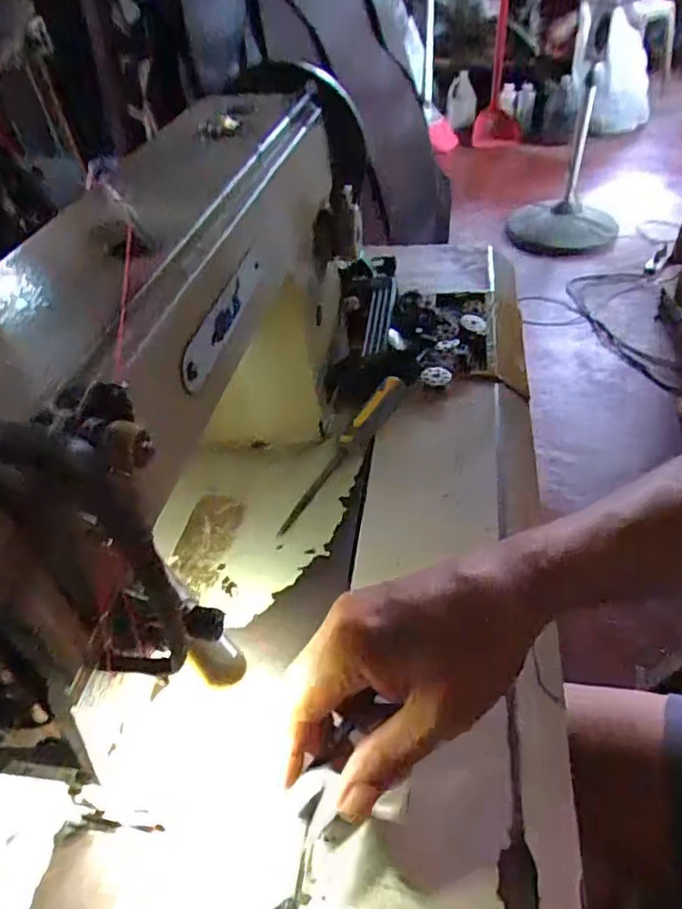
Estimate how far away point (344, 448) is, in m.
0.45
